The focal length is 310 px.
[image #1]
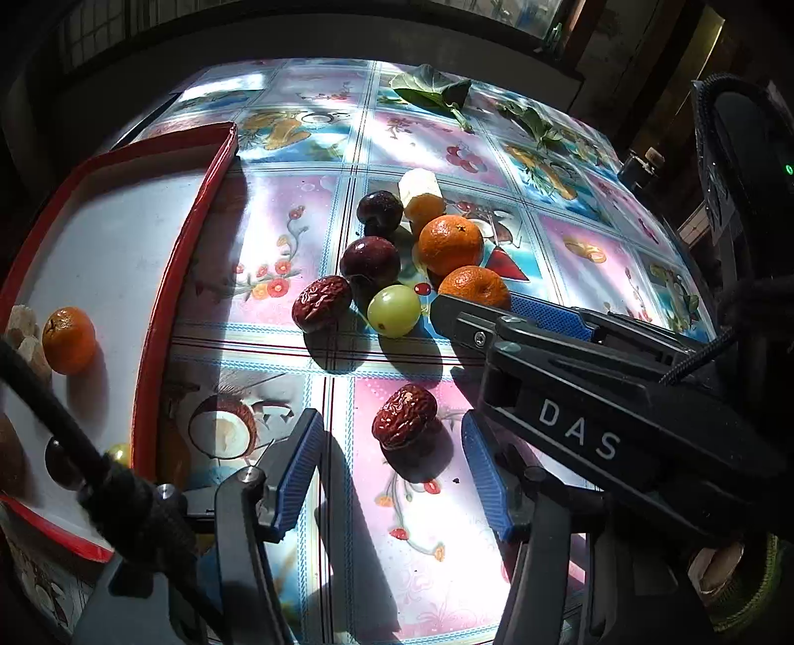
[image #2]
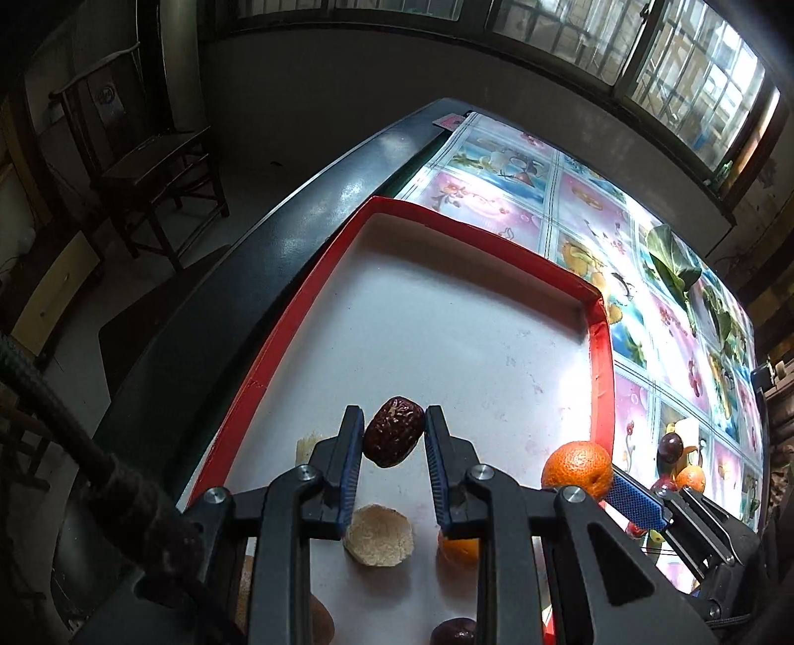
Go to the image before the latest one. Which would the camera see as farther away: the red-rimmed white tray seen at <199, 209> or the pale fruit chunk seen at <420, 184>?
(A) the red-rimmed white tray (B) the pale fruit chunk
(B) the pale fruit chunk
